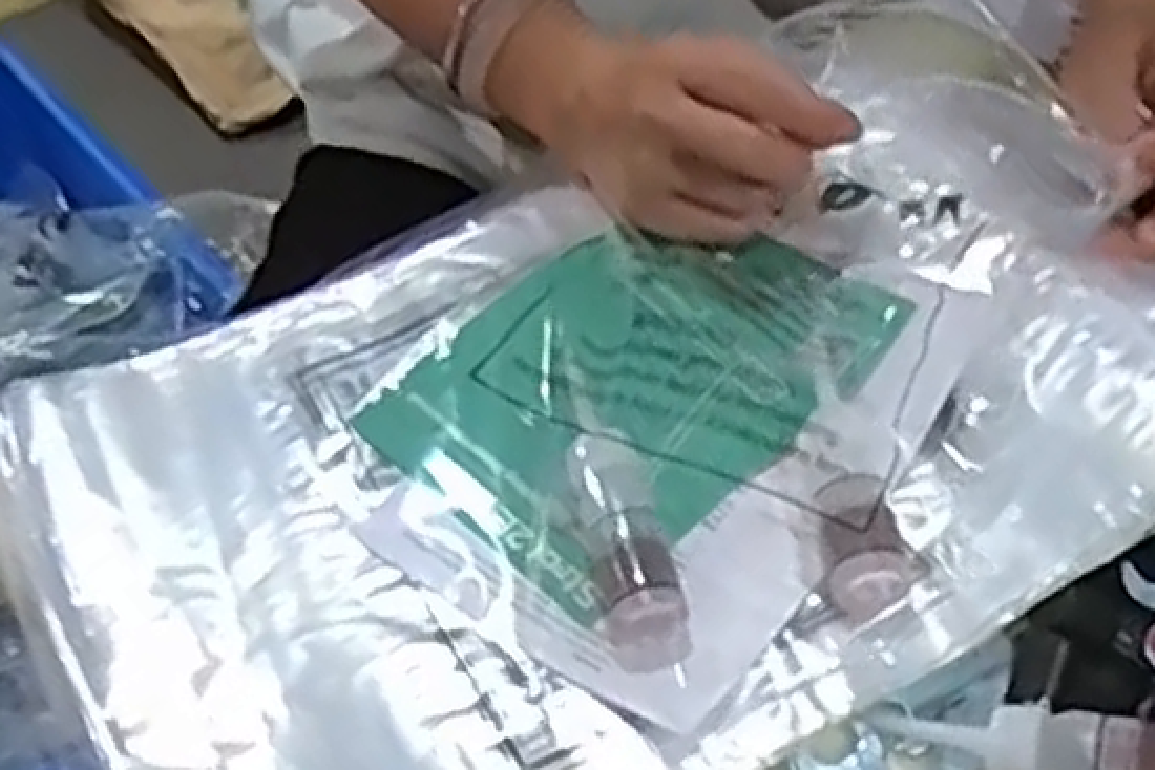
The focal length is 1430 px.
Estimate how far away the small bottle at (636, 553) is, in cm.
46.3
